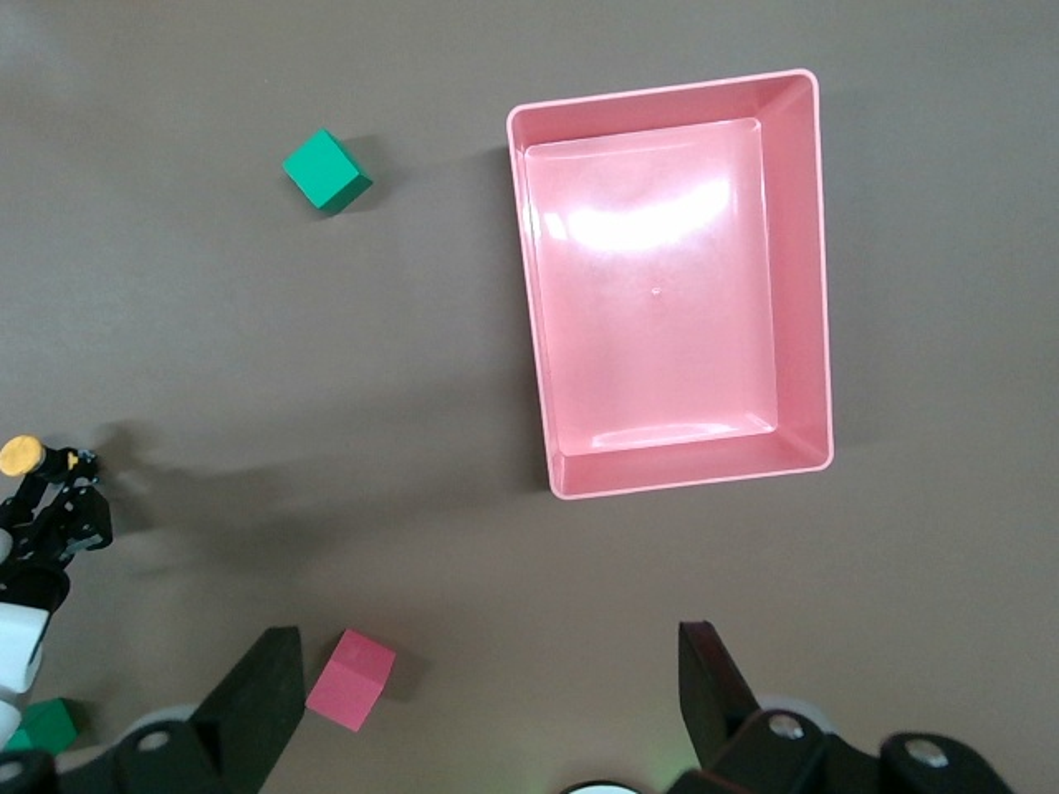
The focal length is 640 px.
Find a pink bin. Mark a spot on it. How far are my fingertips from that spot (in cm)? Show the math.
Where the fingertips would meet: at (491, 632), depth: about 16.4 cm
Pink bin: at (670, 202), depth: about 59.8 cm
Forward = object depth - fingertip depth = 59.8 - 16.4 = 43.4 cm
Right of the fingertips: about 13.9 cm
Down from the fingertips: about -24.4 cm
Total distance = sqrt(forward^2 + right^2 + down^2) = sqrt(43.4^2 + 13.9^2 + (-24.4)^2) = 51.7 cm
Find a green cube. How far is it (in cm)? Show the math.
Pixel: (321, 166)
Opposite edges: (303, 192), (350, 154)
Apparent size = sqrt((350 - 303)^2 + (192 - 154)^2) = 60 px
Real size: about 5.3 cm
Depth = focal length * real size / apparent size = 640 * 5.3 / 60 = 56.5 cm
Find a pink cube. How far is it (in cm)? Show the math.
Pixel: (348, 690)
Opposite edges: (326, 666), (379, 695)
Apparent size = sqrt((379 - 326)^2 + (695 - 666)^2) = 60 px
Real size: about 5.9 cm
Depth = focal length * real size / apparent size = 640 * 5.9 / 60 = 62.9 cm
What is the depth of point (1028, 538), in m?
0.66
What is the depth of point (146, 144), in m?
0.59
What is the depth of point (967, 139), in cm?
58.3
